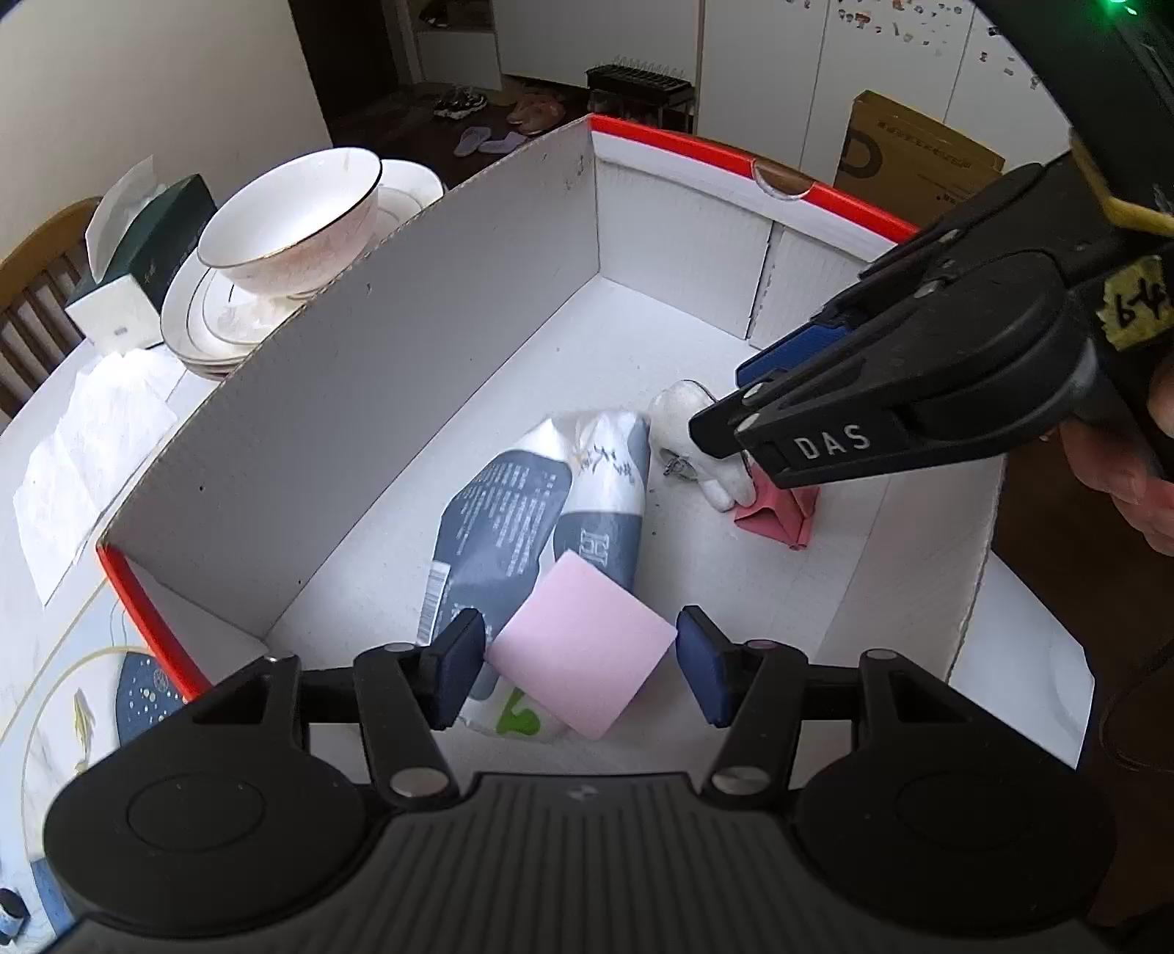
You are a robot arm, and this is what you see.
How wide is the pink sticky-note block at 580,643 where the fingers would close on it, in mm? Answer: Approx. 40 millimeters
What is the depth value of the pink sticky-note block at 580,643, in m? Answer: Approx. 0.149 meters
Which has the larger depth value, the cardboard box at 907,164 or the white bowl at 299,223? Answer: The cardboard box
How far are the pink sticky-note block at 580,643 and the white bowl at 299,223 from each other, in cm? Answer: Approx. 29.8 centimeters
